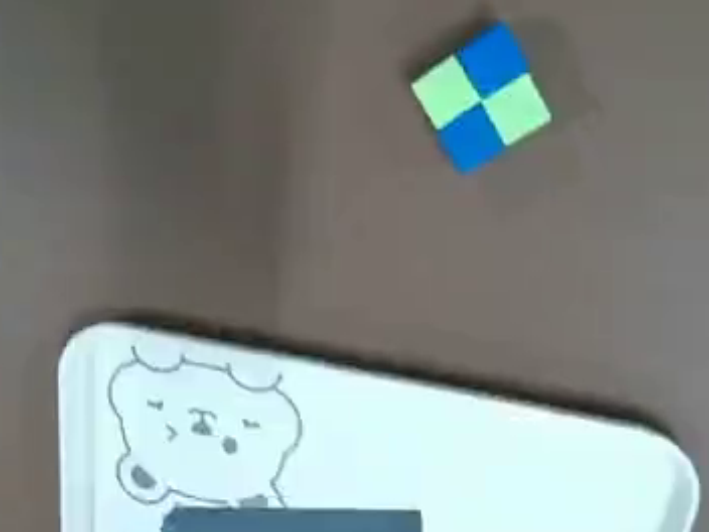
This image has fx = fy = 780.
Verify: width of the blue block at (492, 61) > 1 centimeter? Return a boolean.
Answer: true
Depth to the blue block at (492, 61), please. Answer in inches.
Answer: 11.5 inches
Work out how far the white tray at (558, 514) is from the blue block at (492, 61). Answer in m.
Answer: 0.204 meters
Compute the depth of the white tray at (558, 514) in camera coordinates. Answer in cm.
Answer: 36.7 centimeters
